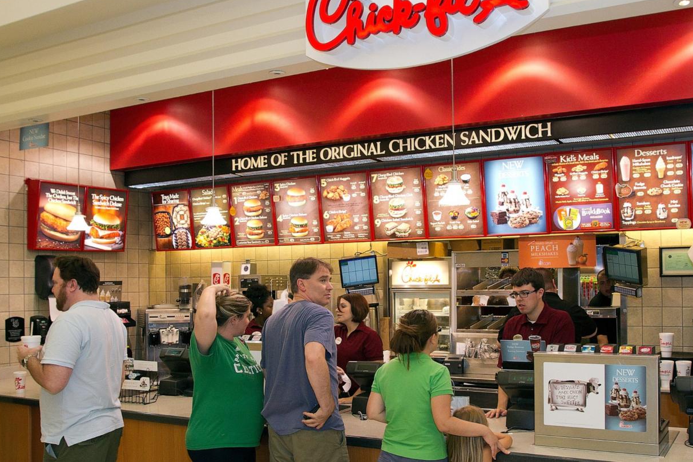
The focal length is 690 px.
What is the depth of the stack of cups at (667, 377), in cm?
482.4
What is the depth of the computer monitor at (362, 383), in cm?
403.5
